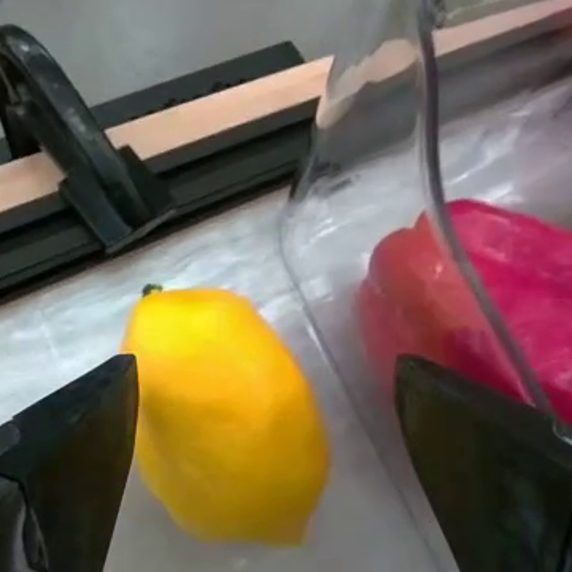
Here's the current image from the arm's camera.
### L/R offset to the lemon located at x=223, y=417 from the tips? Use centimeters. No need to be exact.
left 1cm

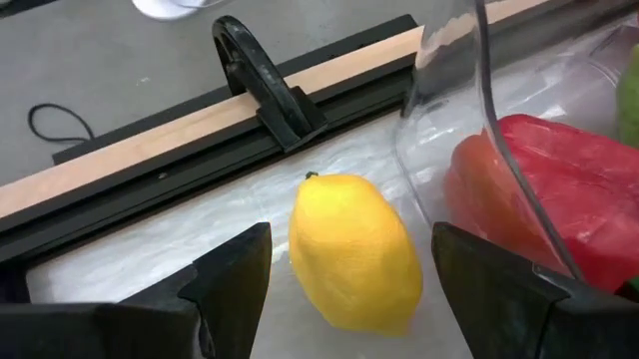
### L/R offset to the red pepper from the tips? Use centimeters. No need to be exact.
right 7cm

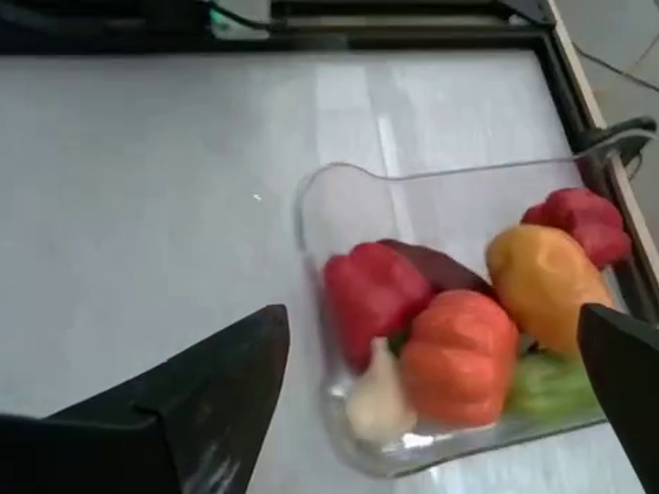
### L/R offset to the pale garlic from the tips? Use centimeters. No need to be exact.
left 2cm

